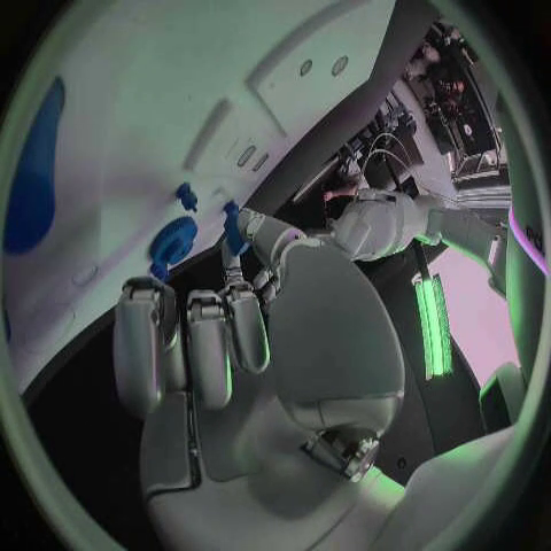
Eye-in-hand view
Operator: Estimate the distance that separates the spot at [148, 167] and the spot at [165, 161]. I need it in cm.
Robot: 1.3 cm
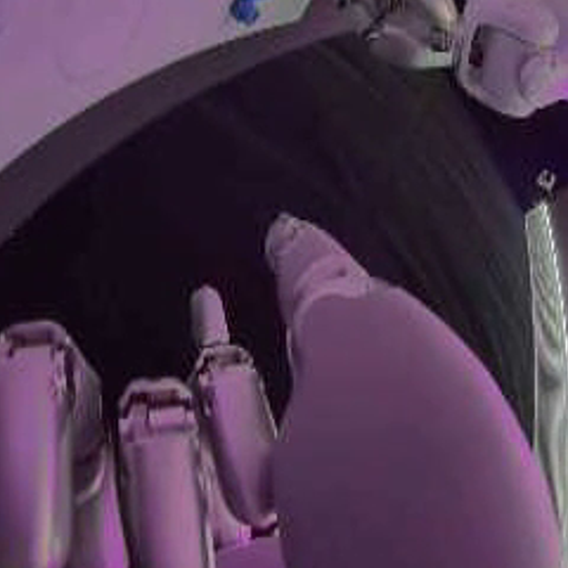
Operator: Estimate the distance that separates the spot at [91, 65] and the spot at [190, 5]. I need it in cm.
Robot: 8.7 cm
